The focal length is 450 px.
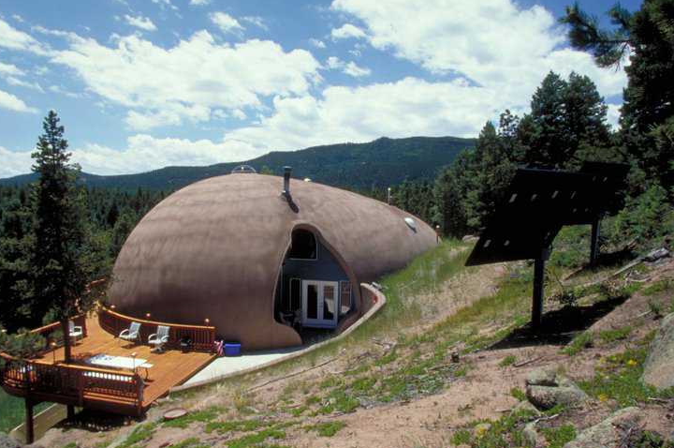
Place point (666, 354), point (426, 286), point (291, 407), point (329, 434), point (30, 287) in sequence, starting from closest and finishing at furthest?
1. point (666, 354)
2. point (329, 434)
3. point (291, 407)
4. point (30, 287)
5. point (426, 286)

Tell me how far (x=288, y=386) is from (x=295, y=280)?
316 inches

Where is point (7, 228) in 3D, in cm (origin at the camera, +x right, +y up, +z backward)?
(-2238, -28, -2926)

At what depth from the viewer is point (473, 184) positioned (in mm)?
34274

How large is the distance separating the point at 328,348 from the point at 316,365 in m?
1.67

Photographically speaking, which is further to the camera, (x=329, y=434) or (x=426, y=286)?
(x=426, y=286)

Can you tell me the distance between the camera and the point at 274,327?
1534cm

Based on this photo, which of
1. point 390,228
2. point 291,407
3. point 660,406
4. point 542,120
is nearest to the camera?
point 660,406

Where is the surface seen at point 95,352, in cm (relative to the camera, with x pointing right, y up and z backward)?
(-817, -434, -1470)

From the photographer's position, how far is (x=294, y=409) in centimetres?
796

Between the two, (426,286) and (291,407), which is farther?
(426,286)

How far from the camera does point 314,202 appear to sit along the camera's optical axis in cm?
1822

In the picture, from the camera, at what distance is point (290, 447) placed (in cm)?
583

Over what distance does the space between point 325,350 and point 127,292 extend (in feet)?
27.1

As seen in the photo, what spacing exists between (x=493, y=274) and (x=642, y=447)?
13261mm

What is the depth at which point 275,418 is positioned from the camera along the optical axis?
7673 mm

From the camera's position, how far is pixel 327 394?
850 cm

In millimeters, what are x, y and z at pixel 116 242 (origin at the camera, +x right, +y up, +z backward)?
(-18603, -1533, -36731)

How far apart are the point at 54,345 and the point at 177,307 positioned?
3.97m

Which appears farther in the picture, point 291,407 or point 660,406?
point 291,407

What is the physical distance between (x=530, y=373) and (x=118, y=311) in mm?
15364

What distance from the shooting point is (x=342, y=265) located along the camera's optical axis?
17030 mm

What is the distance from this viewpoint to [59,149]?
13.1 m
